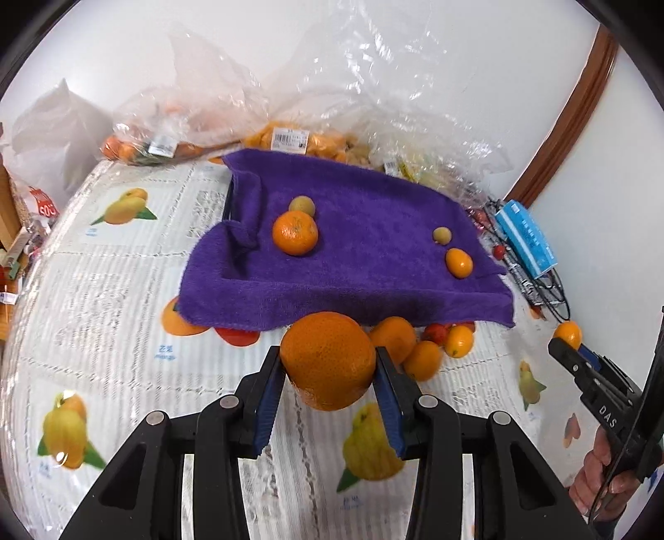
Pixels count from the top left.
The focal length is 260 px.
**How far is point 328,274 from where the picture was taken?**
About 9.4 inches.

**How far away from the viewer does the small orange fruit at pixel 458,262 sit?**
About 11.2 inches.

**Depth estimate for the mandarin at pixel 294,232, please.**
About 8.6 inches.

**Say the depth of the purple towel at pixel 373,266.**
About 10.3 inches.

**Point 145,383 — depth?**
About 5.4 inches.

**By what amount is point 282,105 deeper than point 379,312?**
About 1.3 inches.

